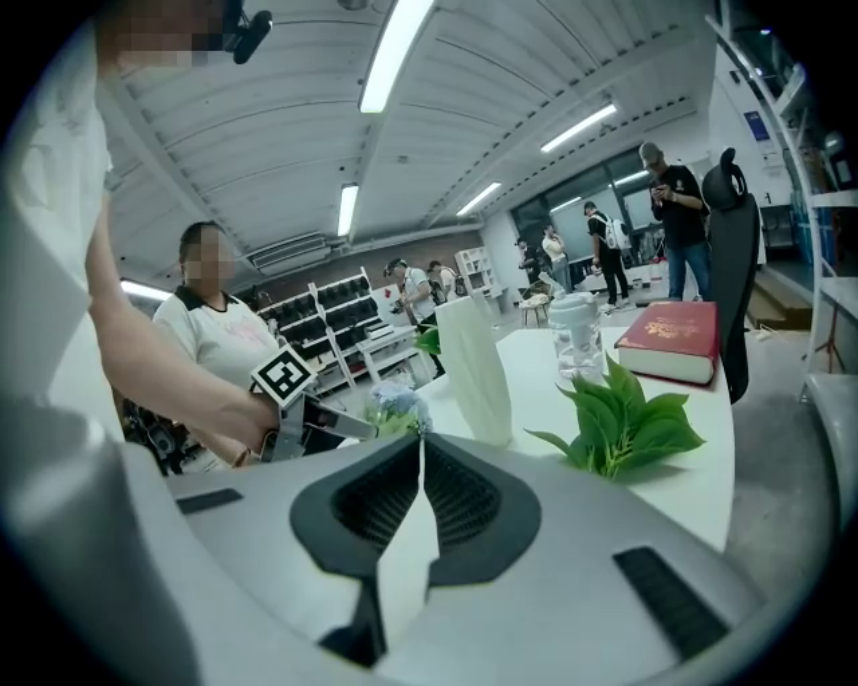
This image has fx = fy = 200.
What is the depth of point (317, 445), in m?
0.260
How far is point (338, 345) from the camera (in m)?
3.593
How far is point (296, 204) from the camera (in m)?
2.246
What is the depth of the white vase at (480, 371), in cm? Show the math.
Actual size: about 6.8 cm
Endpoints: (450, 382), (502, 365)
Size in the image = sqrt((502 - 450)^2 + (382 - 365)^2) = 55 px
Distance = focal length * actual size / size in the image = 200 * 6.8 / 55 = 24.7 cm
